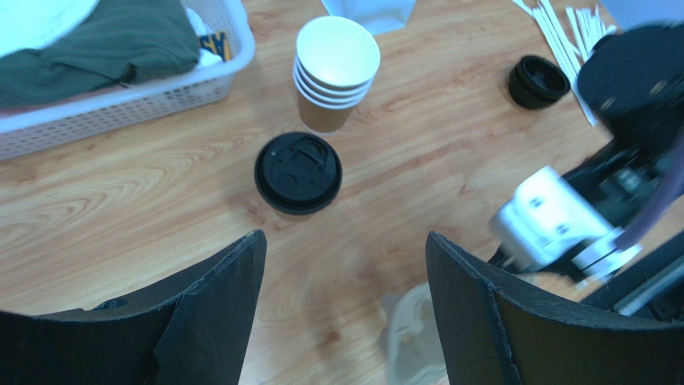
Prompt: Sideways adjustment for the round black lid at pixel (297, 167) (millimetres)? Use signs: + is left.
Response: +49

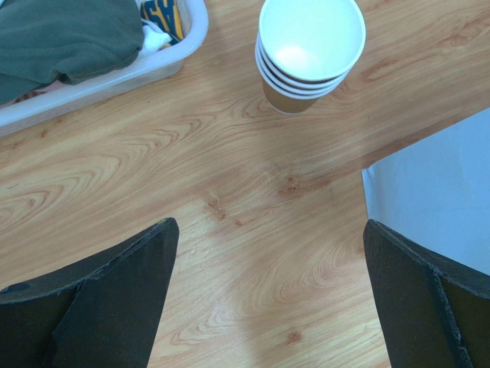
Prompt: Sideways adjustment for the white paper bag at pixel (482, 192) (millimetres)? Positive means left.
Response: -129

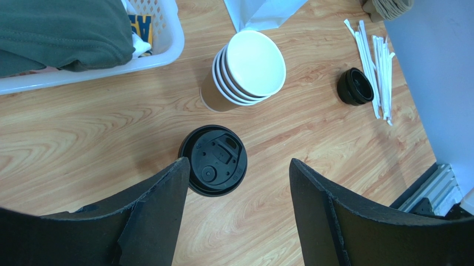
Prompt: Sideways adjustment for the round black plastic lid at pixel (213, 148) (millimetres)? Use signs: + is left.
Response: +32

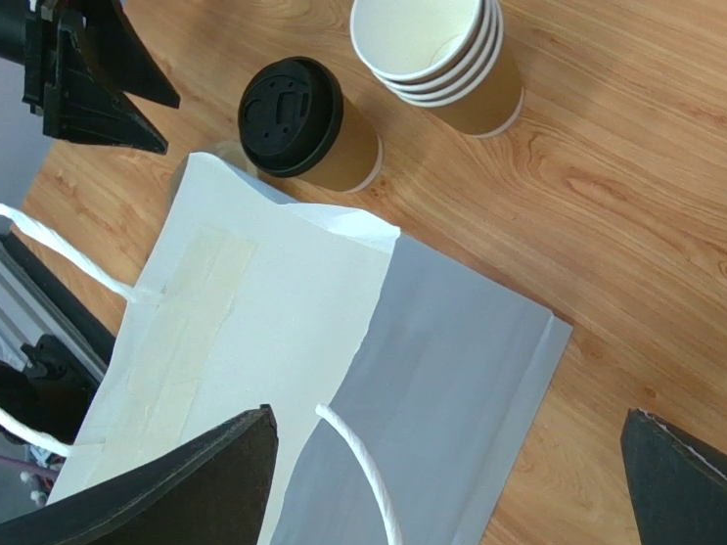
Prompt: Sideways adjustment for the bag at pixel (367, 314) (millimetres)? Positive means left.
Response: +28

